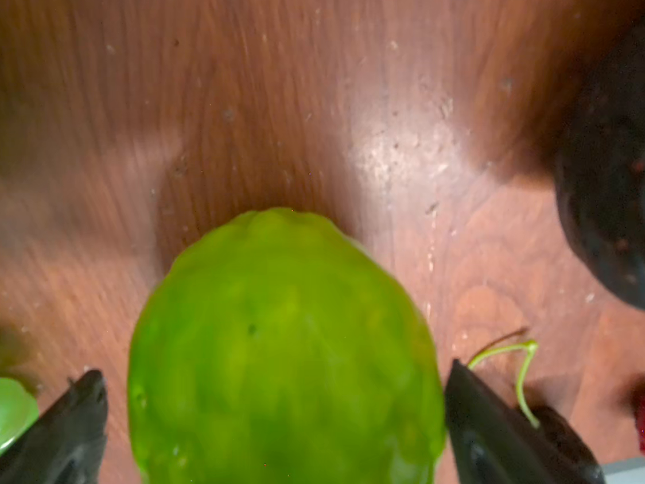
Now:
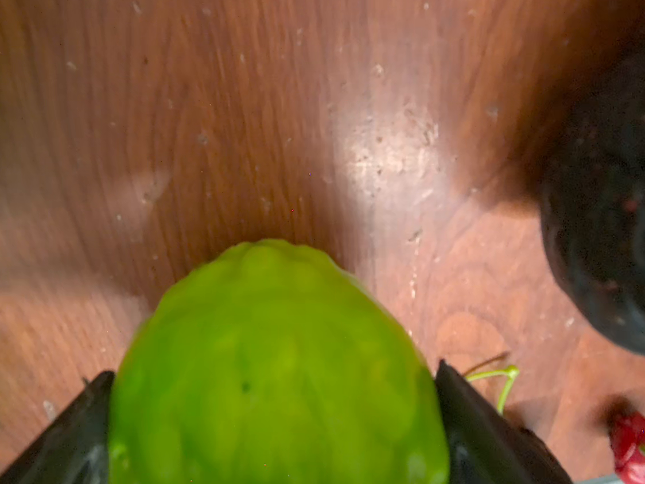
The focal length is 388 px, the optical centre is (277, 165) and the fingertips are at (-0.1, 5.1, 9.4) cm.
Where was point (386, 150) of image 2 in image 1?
[402, 124]
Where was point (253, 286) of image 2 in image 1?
[260, 243]
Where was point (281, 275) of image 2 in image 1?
[285, 235]
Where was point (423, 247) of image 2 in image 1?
[440, 220]
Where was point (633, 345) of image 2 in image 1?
out of view
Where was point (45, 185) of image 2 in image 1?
[86, 160]
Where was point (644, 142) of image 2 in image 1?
out of view
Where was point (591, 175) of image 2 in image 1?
[602, 140]
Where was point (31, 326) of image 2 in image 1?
[74, 294]
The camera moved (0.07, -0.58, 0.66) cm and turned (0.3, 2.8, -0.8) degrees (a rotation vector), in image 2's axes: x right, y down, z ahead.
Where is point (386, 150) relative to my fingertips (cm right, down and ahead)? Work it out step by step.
Same point in image 1: (402, 124)
Lens distortion: small, but non-square pixels can throw off triangulation
Estimated depth ≈ 10.3 cm
Right of the camera = (x - centre x) · depth / focal length = (386 - 277) · 10.3 / 388 = 2.9 cm
Down from the camera = (y - centre y) · depth / focal length = (150 - 165) · 10.3 / 388 = -0.4 cm
From the fingertips = (right, down, depth) - fingertips = (2.9, -0.4, 10.3) - (-0.1, 5.1, 9.4) = (3.0, -5.5, 0.9) cm
Between the fingers? no
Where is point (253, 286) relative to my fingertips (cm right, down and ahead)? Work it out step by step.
Same point in image 1: (260, 243)
Lens distortion: small
Without the rotation = (260, 243) rotated by (-0.3, -2.8, 0.8) degrees = (240, 245)
Parallax in y = 245 - 286 = -41 px
Pixels from centre = 245 - 165 = 80 px
Depth = (focal length · move down - pixels from centre · move ahead) / parallax = (388 · (-0.58) - 80 · 0.66) / (-41) = (-225.04 - 52.8) / (-41) = -277.84 / (-41) = 6.8 cm
Right of the camera = (x - centre x) · depth / focal length = (253 - 277) · 6.8 / 388 = -0.4 cm
Down from the camera = (y - centre y) · depth / focal length = (286 - 165) · 6.8 / 388 = 2.1 cm
From the fingertips = (right, down, depth) - fingertips = (-0.4, 2.1, 6.8) - (-0.1, 5.1, 9.4) = (-0.3, -3.0, -2.6) cm
Between the fingers? no
